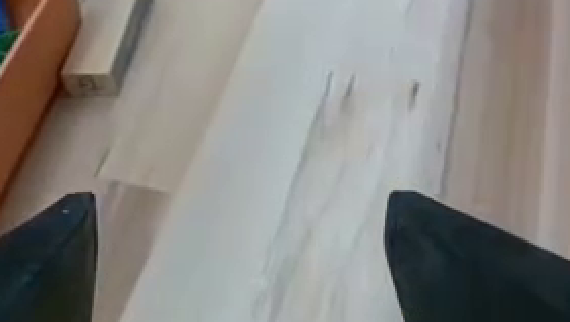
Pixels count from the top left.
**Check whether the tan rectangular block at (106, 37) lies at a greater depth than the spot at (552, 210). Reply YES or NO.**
YES

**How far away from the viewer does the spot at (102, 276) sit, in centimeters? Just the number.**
24.5

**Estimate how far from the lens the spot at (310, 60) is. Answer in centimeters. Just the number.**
30.5

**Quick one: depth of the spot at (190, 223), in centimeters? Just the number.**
25.7

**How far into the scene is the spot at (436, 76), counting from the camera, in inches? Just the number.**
11.5

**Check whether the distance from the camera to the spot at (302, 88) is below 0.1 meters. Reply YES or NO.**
NO

